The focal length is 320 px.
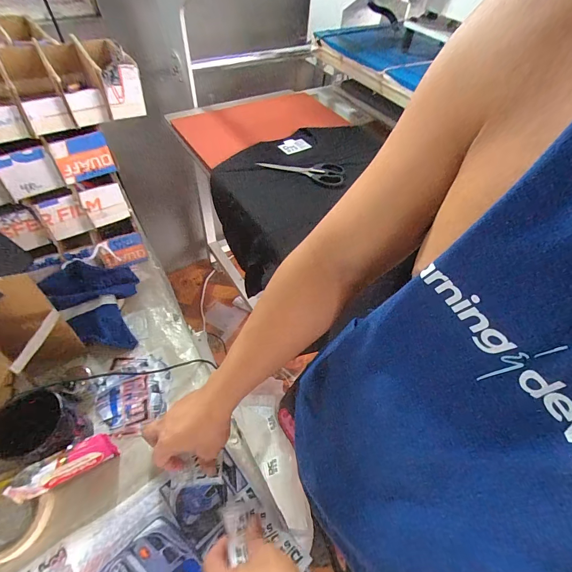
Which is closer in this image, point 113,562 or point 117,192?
point 113,562

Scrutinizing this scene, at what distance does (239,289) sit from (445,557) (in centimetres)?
125.5

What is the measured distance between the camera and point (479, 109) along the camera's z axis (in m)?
0.176

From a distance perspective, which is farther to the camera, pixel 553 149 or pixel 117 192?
pixel 117 192

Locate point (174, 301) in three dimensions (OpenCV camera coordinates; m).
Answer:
(-0.217, 0.029, 0.628)

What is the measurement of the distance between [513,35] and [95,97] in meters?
0.565

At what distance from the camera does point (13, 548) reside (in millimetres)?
381

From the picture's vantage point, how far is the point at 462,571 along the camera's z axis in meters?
0.225

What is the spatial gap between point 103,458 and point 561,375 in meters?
0.506

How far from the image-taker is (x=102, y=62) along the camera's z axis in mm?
582

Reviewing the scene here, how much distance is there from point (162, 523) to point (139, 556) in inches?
1.50

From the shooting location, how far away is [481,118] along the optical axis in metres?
0.177

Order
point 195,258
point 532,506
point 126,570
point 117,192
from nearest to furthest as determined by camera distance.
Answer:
point 532,506 < point 126,570 < point 117,192 < point 195,258

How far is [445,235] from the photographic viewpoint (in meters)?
0.205

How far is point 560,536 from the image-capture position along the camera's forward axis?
16.5cm

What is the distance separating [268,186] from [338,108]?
0.775 m

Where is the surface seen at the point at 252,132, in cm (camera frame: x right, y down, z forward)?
(-10.1, -46.3, 98.1)

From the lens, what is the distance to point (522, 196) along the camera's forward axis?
0.156 meters

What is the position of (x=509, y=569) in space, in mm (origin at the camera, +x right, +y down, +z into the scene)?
(132, 168, 192)

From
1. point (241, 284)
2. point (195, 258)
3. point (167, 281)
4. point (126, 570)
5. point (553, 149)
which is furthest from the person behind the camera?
point (195, 258)

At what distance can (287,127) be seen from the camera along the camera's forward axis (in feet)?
3.420

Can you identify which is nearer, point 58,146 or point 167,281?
point 58,146

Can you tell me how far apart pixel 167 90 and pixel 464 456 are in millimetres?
1224
